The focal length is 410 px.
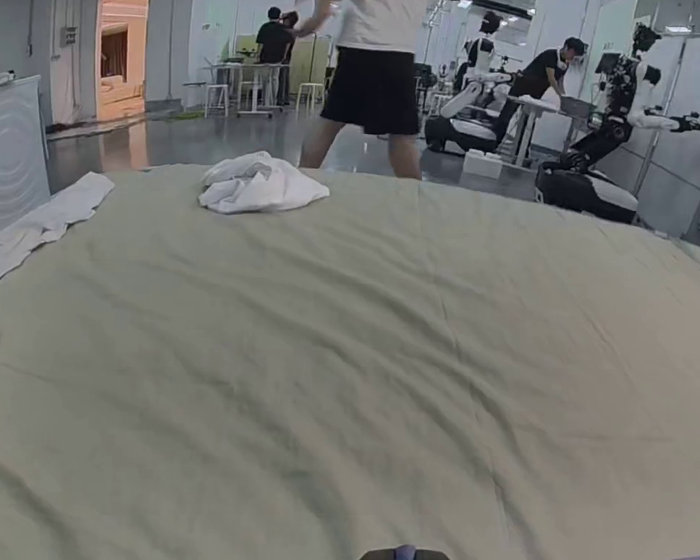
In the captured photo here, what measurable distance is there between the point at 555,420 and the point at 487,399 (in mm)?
66

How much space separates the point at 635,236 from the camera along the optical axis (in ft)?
2.976

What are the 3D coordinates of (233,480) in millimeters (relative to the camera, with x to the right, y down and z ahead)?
(-84, 132, 252)

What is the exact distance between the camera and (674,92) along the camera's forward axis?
8.217 ft

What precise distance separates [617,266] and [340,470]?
0.691 meters

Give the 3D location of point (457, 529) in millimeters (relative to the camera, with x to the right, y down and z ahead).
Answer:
(68, 160, 224)

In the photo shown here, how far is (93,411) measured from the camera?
0.969 feet

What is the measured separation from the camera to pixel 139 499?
0.230 metres

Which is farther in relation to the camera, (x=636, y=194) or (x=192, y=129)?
(x=192, y=129)

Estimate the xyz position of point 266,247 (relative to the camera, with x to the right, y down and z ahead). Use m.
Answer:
(-0.118, -0.049, 0.581)

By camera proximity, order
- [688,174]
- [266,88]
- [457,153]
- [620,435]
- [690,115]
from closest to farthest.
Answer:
[620,435], [690,115], [688,174], [457,153], [266,88]

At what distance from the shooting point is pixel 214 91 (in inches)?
222.74

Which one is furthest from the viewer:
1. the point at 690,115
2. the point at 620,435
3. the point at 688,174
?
the point at 688,174

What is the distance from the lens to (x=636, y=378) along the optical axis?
1.251ft

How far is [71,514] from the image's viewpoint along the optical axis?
0.211 metres

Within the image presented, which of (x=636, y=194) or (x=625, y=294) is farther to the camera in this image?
(x=636, y=194)

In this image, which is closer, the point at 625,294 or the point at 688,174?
the point at 625,294

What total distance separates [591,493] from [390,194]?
706 mm

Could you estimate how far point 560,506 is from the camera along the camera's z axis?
0.779 feet

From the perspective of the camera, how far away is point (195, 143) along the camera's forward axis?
3.904 meters

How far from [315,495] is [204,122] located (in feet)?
17.963

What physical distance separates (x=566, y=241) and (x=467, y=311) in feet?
1.393

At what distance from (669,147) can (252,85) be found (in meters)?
5.189
